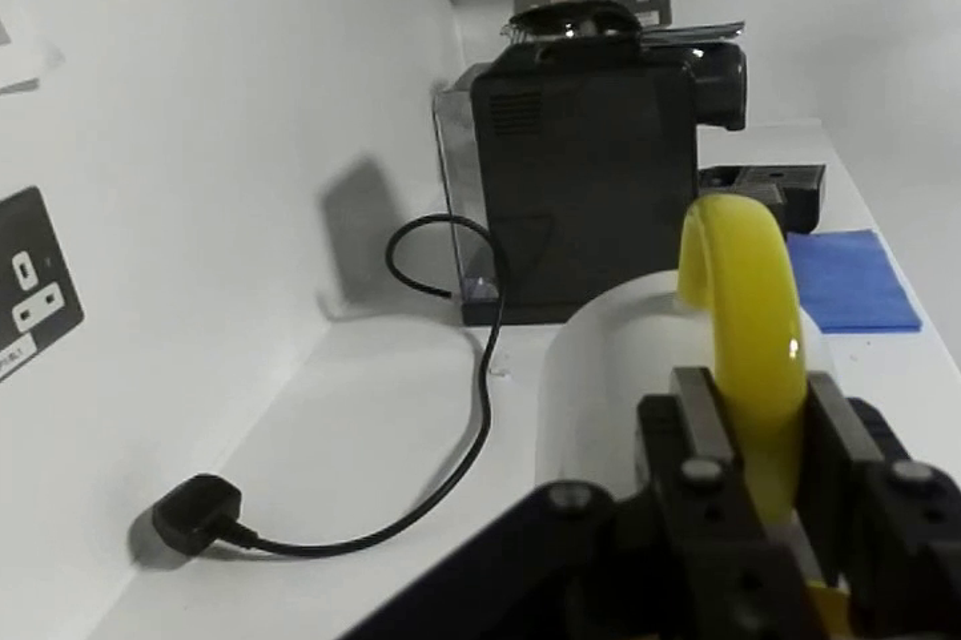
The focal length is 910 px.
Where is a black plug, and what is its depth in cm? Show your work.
Location: (193, 516)
Opposite edges: (181, 485), (216, 540)
Size in the image = √((216 - 181)² + (540 - 485)²) = 65 px
Actual size ≈ 4.2 cm
Distance from the camera = focal length · actual size / size in the image = 910 · 4.2 / 65 = 58.8 cm
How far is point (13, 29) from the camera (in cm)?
50.6
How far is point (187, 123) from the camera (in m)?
0.677
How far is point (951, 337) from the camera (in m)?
1.577
